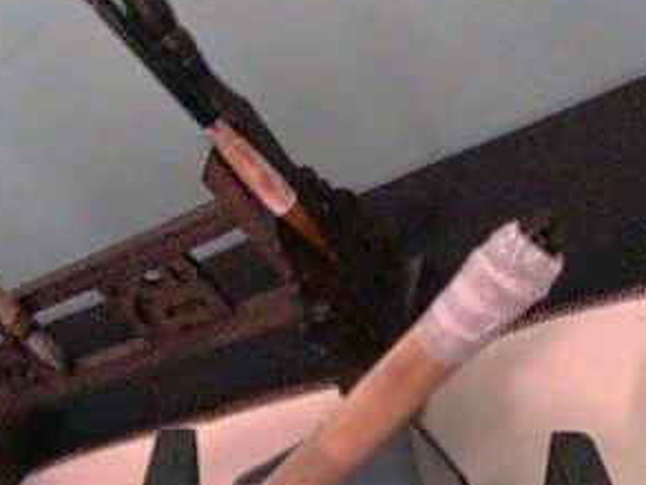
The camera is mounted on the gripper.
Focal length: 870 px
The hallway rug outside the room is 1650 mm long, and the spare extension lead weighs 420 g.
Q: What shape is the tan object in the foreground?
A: It is long and rod-like, roughly a cylinder.
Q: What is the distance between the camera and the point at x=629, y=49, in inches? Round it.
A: From the viewpoint of this photo, the point at x=629, y=49 is 16 inches away.
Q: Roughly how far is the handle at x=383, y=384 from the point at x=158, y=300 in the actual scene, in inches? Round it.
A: A straight line from the handle at x=383, y=384 to the point at x=158, y=300 would be 7 inches long.
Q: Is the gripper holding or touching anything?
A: A long tan stick runs up from between the gripper's fingers, but it isn't clear whether they are actually gripping it.
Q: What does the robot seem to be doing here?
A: It seems to be handling a long stick near a dark carved rack, perhaps to hang it up or take it away.
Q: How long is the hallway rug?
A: 1650 mm
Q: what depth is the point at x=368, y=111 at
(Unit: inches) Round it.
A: The z-distance from the camera to the point at x=368, y=111 is 18 inches.
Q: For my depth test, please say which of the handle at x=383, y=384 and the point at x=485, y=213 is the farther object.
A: Of the two, the handle at x=383, y=384 and the point at x=485, y=213, the farther is the point at x=485, y=213.
